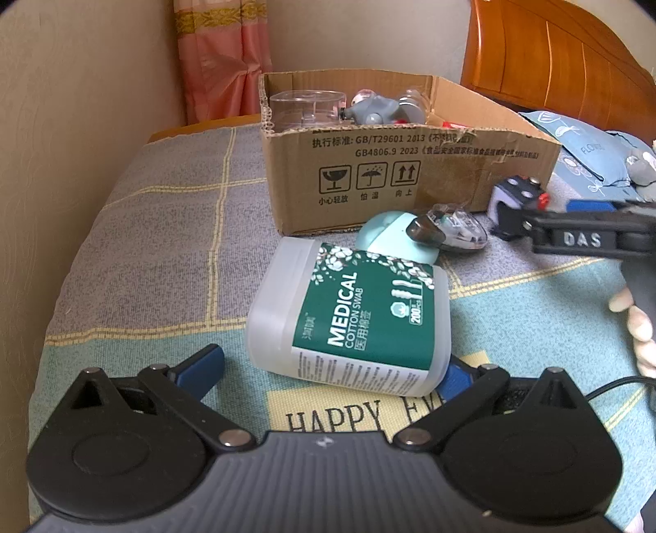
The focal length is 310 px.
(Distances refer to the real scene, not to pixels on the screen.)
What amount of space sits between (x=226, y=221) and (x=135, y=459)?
0.641 ft

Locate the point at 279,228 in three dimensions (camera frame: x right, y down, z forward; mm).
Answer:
(-30, -31, 199)

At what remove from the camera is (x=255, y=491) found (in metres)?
0.044

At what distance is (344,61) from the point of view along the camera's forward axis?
862 mm

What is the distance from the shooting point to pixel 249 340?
117 millimetres

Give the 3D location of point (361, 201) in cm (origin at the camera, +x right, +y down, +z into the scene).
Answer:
(2.4, -4.8, 19.7)

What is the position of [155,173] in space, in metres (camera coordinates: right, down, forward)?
(-0.178, -0.106, 0.272)

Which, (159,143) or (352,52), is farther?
(352,52)

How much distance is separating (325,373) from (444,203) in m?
0.160

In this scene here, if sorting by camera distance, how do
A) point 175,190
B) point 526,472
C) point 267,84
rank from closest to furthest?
1. point 526,472
2. point 175,190
3. point 267,84

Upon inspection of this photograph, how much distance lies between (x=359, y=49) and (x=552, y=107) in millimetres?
799

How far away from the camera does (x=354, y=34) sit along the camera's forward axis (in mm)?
790

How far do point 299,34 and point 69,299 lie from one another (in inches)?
39.84

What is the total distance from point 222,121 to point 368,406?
40.8 cm

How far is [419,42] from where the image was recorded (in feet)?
2.693

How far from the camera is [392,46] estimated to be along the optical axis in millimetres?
830

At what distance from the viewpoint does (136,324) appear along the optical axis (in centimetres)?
15.6

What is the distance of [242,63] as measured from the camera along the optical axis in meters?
0.580

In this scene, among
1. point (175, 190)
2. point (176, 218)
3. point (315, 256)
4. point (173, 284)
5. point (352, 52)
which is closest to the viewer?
point (315, 256)

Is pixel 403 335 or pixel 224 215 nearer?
pixel 403 335

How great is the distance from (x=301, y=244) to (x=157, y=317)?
3.91 inches

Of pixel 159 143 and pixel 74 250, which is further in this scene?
pixel 159 143

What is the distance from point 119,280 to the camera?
17.6cm
